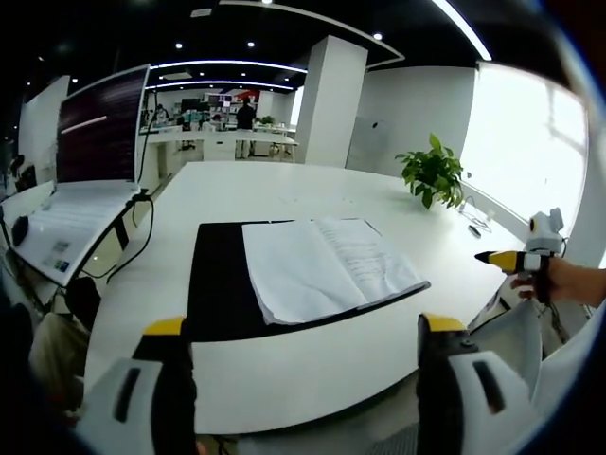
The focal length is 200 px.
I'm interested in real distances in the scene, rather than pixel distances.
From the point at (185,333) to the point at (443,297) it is 0.48 m.
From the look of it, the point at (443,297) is 0.36 m from the camera.
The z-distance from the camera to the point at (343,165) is 3.20 m.
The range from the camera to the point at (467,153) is 1.74 m.
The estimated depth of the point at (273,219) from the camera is 0.54 m.
